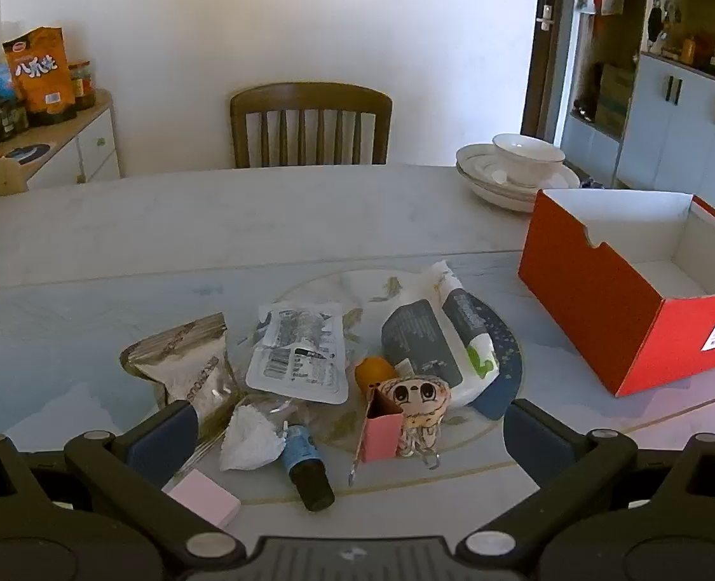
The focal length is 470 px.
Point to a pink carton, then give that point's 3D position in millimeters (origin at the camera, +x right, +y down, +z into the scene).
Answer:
(382, 427), at (17, 89, 302)

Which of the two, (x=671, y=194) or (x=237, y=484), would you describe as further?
(x=671, y=194)

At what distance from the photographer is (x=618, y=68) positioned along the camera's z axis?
235.5 cm

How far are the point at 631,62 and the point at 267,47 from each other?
2.34 m

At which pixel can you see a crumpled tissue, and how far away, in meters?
[249,437], 0.304 meters

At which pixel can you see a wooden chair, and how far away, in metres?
(311, 125), 1.317 metres

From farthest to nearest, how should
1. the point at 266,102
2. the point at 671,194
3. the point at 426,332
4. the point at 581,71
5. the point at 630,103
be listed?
the point at 581,71
the point at 630,103
the point at 266,102
the point at 671,194
the point at 426,332

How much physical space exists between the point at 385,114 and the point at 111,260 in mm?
927

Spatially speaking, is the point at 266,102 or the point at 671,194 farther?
the point at 266,102

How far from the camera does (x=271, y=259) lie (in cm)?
53.8

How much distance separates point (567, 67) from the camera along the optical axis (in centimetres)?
274.9

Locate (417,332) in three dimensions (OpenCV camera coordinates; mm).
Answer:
(49, 34, 387)

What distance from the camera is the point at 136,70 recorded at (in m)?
1.15

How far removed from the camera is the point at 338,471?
315mm

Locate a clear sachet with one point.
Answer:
(300, 354)

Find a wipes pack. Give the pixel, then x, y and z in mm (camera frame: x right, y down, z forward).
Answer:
(443,341), at (68, 41, 374)

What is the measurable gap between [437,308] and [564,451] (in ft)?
0.98

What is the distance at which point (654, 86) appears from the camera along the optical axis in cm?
206.8

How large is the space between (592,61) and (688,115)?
1.00m

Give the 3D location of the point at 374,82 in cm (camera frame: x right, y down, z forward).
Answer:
(5.1, -60.9, 130.7)

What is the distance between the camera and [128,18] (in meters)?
1.05

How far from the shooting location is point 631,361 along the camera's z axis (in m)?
0.35

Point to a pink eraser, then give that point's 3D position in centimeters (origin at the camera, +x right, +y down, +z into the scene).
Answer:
[206,497], at (-9.8, 13.4, 27.7)
